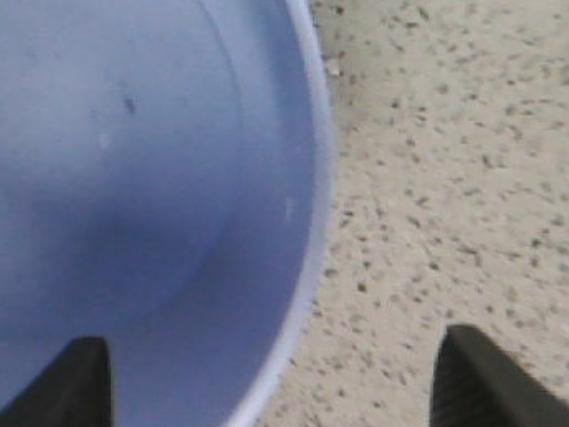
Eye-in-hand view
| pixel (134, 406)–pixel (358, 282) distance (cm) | 6.7 |
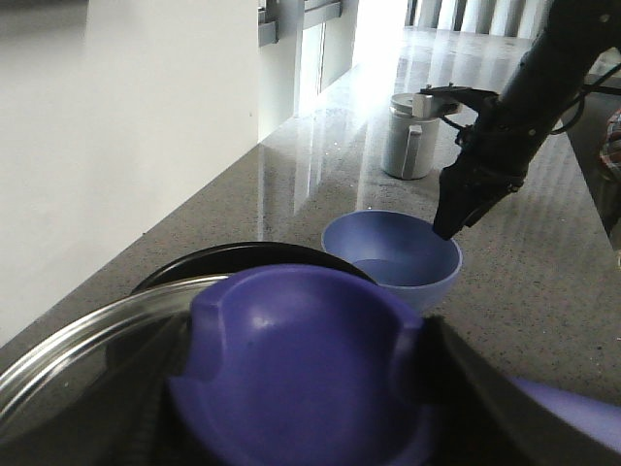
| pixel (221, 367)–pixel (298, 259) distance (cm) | 25.1 |
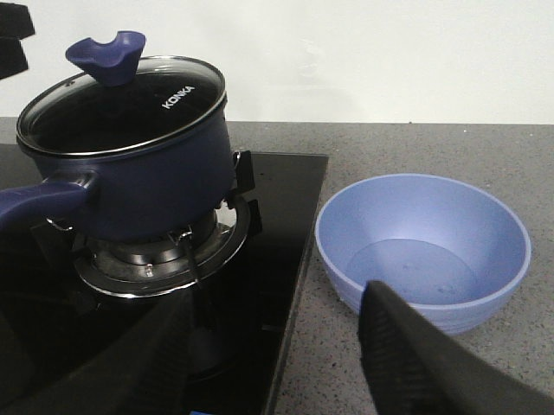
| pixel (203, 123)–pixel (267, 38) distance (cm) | 30.6 |
